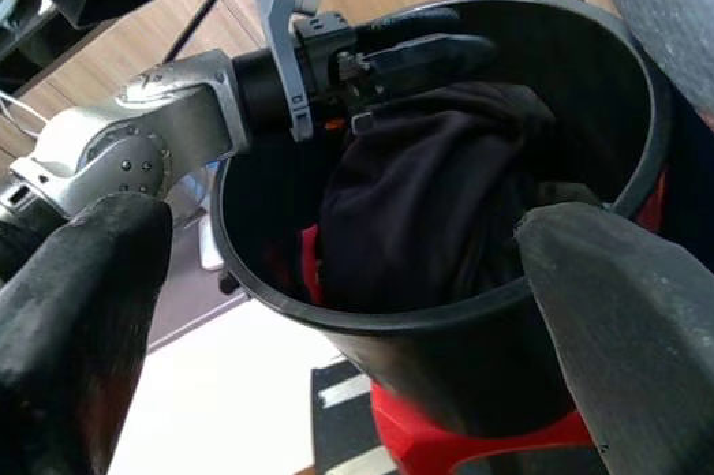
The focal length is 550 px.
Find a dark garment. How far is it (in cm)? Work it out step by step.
Position in the image: (430, 191)
Edge pixels: (324, 197), (537, 197)
Size in the image = 537 - 324 = 213 px
Actual size ≈ 16.4 cm
Distance from the camera = focal length * actual size / size in the image = 550 * 16.4 / 213 = 42.3 cm
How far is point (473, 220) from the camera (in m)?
0.390
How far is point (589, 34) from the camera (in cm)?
36.7
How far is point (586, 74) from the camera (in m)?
0.390
